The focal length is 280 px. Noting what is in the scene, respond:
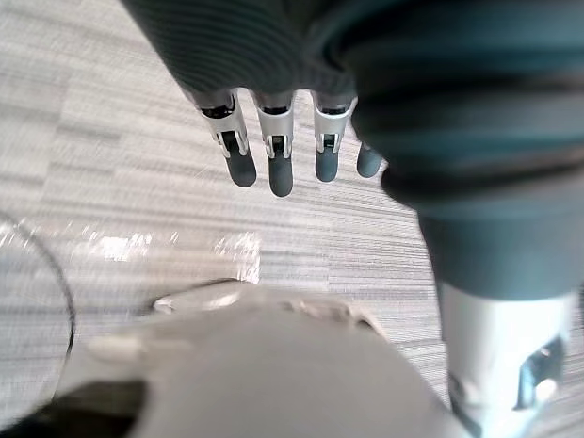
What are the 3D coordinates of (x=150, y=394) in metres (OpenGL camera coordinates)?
(-0.058, -0.071, -0.117)

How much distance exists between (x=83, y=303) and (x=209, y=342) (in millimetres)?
441

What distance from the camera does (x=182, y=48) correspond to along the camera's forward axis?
0.074 meters

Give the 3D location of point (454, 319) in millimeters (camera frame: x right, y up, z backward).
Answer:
(35, -22, -60)

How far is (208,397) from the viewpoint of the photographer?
0.112 meters

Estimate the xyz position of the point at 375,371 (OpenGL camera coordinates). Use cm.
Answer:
(3.4, -6.3, -11.5)

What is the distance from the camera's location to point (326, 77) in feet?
0.257

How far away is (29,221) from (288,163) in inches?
18.97

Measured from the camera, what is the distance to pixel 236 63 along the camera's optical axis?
0.078 m

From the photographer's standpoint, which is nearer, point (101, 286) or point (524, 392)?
point (524, 392)

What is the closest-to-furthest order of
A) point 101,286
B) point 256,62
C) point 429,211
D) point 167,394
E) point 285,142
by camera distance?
1. point 429,211
2. point 256,62
3. point 167,394
4. point 285,142
5. point 101,286

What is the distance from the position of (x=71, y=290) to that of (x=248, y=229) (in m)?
0.291

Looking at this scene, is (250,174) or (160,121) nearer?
(250,174)

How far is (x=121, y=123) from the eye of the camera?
1.671ft

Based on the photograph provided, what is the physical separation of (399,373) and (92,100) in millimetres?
605

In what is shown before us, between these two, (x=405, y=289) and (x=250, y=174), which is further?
(x=405, y=289)

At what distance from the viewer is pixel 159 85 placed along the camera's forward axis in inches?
21.52

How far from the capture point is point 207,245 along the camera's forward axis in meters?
0.525

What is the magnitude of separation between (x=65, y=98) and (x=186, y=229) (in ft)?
0.941

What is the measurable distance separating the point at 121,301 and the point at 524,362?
0.527 m

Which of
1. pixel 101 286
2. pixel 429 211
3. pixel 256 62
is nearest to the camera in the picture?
pixel 429 211

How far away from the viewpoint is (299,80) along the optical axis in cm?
8.4

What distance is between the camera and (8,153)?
44.4 centimetres
